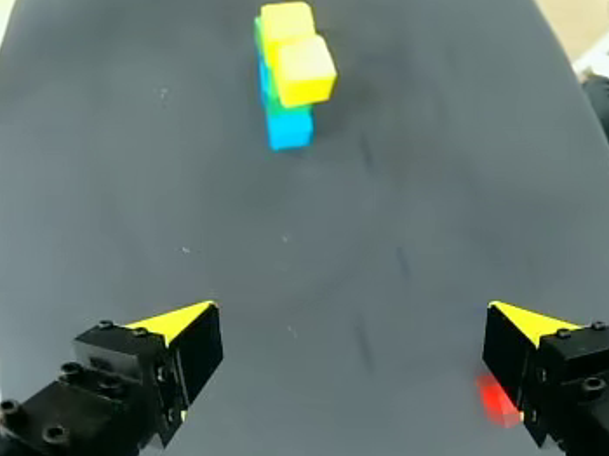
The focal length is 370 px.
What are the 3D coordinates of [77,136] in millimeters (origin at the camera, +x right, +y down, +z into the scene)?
(-205, -71, 274)

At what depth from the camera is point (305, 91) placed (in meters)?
0.211

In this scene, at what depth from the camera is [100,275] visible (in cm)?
25.7

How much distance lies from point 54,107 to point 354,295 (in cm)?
31.7

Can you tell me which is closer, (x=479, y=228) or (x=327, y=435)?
(x=327, y=435)

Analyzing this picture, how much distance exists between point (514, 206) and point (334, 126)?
0.568 ft

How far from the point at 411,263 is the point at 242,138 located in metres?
0.164

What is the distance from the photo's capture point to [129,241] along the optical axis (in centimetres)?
26.4

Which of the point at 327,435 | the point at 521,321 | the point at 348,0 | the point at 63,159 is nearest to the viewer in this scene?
the point at 521,321

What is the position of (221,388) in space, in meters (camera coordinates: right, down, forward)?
(-0.064, 0.119, 0.250)

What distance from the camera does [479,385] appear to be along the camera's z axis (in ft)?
0.848

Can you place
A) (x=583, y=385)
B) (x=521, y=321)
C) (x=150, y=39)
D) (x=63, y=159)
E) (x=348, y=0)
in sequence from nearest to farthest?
(x=583, y=385)
(x=521, y=321)
(x=63, y=159)
(x=150, y=39)
(x=348, y=0)

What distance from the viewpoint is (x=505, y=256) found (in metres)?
0.278

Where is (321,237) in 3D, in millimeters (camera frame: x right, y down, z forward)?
(12, 7, 273)

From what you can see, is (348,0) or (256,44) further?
(348,0)

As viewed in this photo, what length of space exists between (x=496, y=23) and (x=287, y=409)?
1.425 ft

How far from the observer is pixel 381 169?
0.285 metres

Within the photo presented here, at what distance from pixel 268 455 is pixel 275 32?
296 millimetres

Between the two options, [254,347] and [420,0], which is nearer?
[254,347]

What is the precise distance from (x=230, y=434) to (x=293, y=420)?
0.162 ft

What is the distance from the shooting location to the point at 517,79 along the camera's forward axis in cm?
31.2

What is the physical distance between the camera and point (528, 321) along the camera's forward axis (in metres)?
0.088

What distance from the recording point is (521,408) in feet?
0.256
